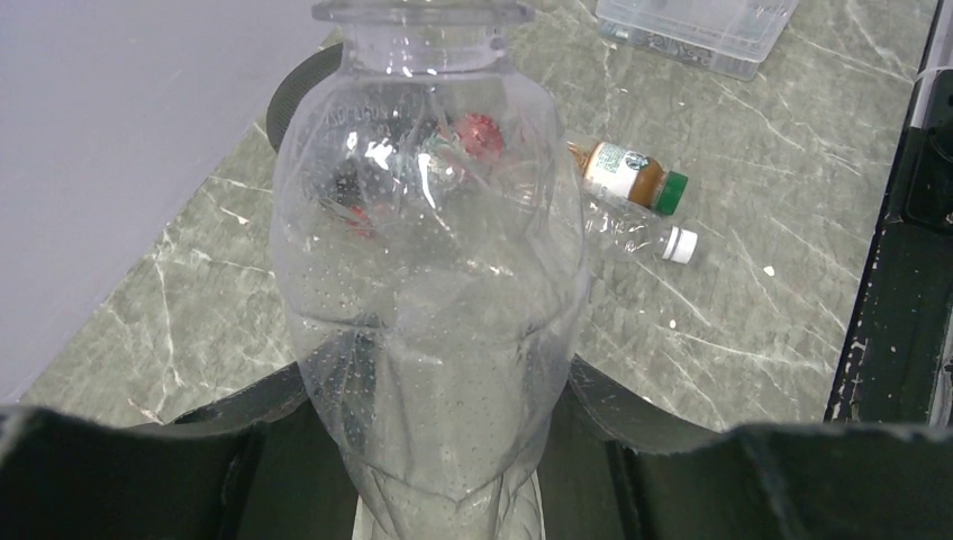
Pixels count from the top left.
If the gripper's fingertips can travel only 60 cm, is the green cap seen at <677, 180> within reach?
yes
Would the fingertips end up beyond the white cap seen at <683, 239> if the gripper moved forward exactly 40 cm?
yes
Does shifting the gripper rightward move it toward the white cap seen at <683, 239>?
yes
